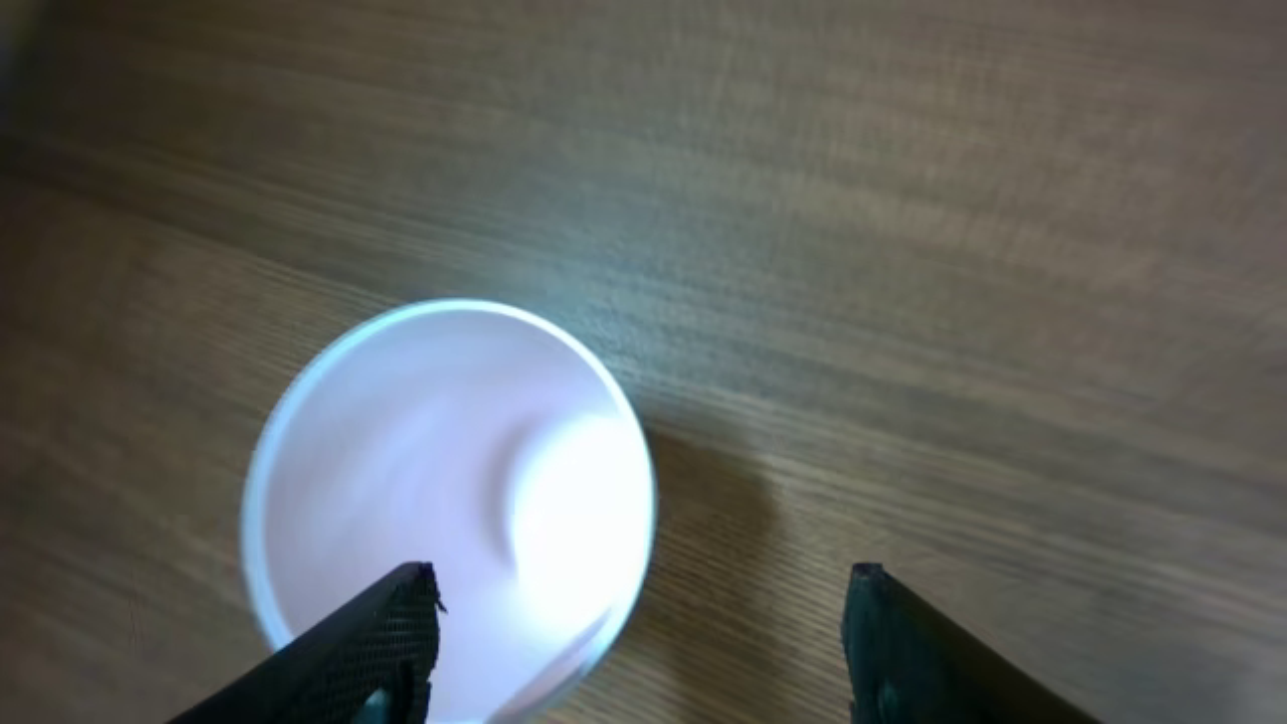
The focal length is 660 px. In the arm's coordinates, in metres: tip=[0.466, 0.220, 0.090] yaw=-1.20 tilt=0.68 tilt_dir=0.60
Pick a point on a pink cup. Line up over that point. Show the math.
Pink cup: pixel (453, 449)
Going straight down, the gripper lands at: (701, 546)
Offset right in the image ≈ -0.066 m
Offset up in the image ≈ 0.027 m
Image right, in the arm's axes = (cos(yaw), sin(yaw)) = (cos(-1.20), sin(-1.20)) = (0.362, -0.932)
Image up, in the arm's axes = (-sin(yaw), cos(yaw)) = (0.932, 0.362)
Move = offset right · image right + offset up · image up = -0.066 · (0.362, -0.932) + 0.027 · (0.932, 0.362) = (0.001, 0.071) m
Goal = tip + move = (0.466, 0.220) + (0.001, 0.071) = (0.467, 0.291) m
Distance to move = √(0.001² + 0.071²) = 0.071 m
Lined up already (within 0.02 m)? 0.071 ≥ 0.02, so no
